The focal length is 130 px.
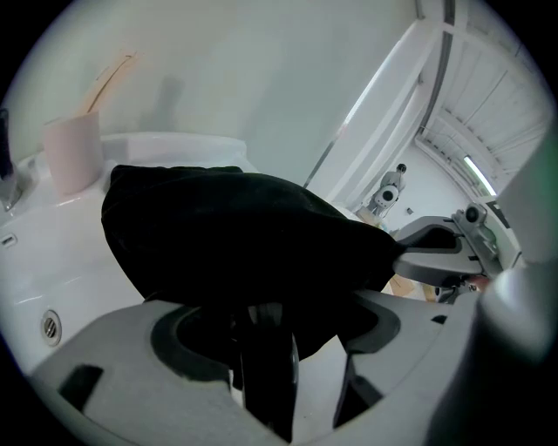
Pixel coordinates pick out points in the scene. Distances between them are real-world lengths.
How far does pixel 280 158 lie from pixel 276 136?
12.8 cm

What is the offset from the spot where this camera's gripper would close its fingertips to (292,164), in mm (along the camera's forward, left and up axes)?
(625, -72, 394)

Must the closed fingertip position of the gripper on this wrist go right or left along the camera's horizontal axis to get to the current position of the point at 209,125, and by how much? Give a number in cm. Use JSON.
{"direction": "left", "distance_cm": 21.8}

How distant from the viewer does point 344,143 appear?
0.81 metres

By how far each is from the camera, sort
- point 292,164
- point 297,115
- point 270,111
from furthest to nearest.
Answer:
point 292,164 > point 297,115 > point 270,111

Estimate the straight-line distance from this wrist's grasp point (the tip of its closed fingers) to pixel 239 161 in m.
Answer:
0.29

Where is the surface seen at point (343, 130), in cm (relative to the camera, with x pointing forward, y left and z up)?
(77.5, -46.5, 65.9)

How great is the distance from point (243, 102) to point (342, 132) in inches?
30.62

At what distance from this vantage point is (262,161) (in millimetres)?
579

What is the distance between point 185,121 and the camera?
10.37 inches

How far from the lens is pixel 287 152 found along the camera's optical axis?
63.1 cm

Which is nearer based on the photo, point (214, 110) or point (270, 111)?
point (214, 110)

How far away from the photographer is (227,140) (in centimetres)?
27.8

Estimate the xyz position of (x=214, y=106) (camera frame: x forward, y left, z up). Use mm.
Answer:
(286, 185, 335)

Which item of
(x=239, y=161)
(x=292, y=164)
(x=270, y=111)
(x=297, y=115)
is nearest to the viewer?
(x=239, y=161)

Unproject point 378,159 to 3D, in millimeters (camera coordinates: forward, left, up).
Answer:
(1205, -1134, 709)

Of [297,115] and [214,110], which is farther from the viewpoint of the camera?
[297,115]

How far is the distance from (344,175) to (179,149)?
1.00m

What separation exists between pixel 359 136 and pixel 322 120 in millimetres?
351

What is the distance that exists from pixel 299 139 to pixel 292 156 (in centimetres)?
9.7

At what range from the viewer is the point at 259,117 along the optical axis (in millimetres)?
401

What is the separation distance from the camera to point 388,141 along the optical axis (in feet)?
3.48

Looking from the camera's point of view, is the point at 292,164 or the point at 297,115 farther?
the point at 292,164

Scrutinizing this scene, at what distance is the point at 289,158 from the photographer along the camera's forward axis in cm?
67.9

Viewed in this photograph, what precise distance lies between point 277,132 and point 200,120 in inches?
12.61

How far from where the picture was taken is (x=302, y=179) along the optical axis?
36.96 inches
